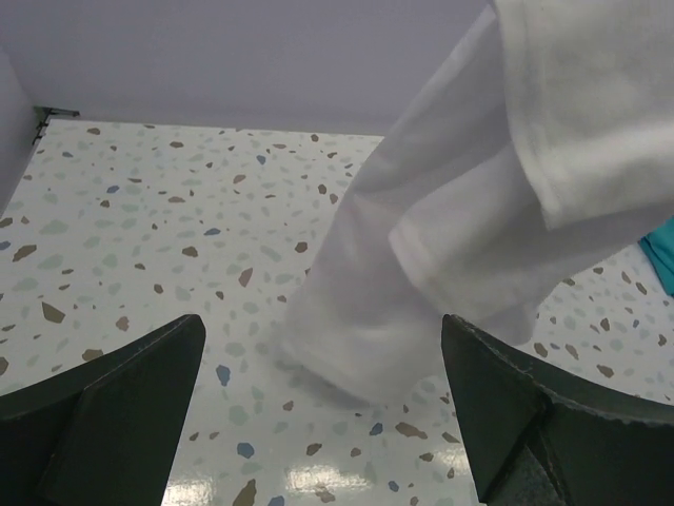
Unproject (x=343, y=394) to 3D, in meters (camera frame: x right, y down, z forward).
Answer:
(0.000, 0.135, 0.402)

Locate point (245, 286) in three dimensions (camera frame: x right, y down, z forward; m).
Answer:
(-0.110, 0.033, 0.461)

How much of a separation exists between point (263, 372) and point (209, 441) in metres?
0.077

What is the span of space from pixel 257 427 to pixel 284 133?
448 mm

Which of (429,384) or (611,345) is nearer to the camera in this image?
(429,384)

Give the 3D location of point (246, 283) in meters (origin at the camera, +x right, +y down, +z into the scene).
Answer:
(-0.109, 0.030, 0.464)

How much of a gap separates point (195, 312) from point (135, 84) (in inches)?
15.08

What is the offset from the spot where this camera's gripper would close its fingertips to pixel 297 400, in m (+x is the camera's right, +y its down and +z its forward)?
(-0.036, 0.113, 0.243)

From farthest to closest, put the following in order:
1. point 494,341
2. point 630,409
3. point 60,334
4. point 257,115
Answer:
point 257,115, point 60,334, point 494,341, point 630,409

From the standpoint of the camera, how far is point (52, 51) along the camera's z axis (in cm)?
54.9

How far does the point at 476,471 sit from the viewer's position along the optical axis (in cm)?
11.2

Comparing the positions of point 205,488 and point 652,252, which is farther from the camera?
point 652,252

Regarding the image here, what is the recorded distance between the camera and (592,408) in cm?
6.8

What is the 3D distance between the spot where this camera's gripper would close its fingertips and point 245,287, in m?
0.328

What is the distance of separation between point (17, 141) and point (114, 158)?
0.135 meters

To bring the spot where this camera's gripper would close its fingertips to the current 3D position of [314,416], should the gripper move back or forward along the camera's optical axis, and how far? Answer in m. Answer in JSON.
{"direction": "forward", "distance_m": 0.236}

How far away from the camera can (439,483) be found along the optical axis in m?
0.365

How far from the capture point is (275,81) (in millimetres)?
622

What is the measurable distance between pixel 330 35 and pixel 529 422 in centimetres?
61.3

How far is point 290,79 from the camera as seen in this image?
0.624 metres

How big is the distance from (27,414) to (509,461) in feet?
0.307

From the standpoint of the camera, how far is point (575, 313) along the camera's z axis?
51.4cm

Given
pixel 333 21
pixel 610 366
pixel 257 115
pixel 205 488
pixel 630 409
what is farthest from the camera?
pixel 257 115

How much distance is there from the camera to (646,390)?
0.460 m

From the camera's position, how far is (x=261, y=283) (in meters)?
0.467

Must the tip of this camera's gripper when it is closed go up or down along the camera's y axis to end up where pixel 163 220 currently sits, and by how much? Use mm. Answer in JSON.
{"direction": "up", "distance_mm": 68}

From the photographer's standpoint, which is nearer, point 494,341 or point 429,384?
point 494,341
